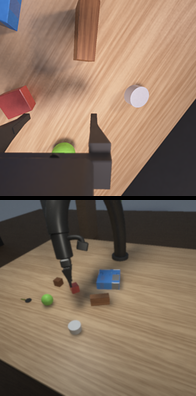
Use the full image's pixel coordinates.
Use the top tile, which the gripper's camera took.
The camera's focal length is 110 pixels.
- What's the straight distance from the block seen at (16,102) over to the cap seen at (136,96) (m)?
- 0.189 meters
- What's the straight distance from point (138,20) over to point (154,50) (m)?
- 0.062 meters
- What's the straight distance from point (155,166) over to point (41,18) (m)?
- 0.564 meters
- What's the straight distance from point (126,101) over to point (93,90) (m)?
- 0.071 meters
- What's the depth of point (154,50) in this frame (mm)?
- 223 millimeters
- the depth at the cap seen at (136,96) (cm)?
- 21.2 centimeters
